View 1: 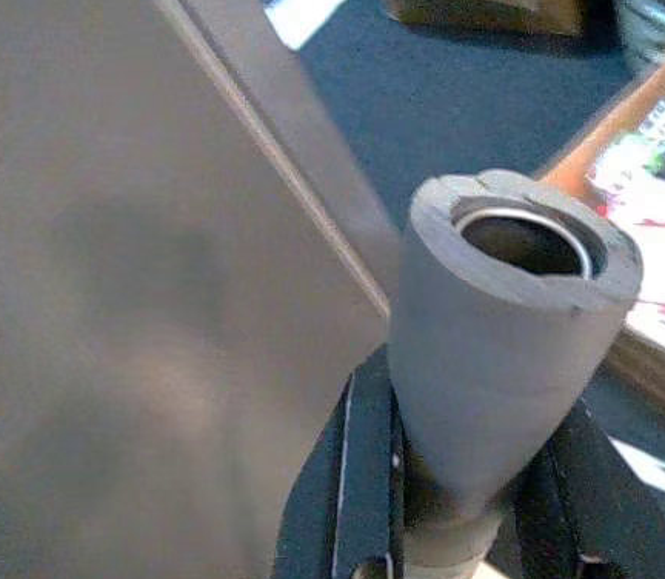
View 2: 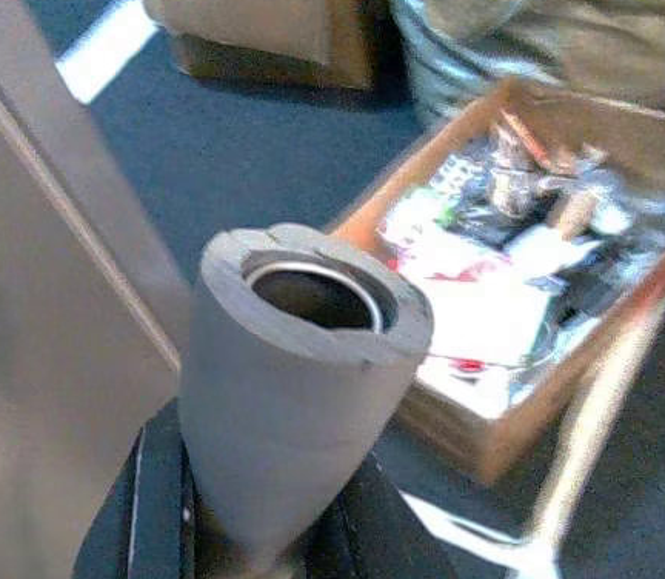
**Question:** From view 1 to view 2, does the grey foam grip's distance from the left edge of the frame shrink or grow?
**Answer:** Shrink.

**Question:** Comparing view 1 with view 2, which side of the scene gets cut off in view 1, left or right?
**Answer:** Right.

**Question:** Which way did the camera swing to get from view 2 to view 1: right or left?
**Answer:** Left.

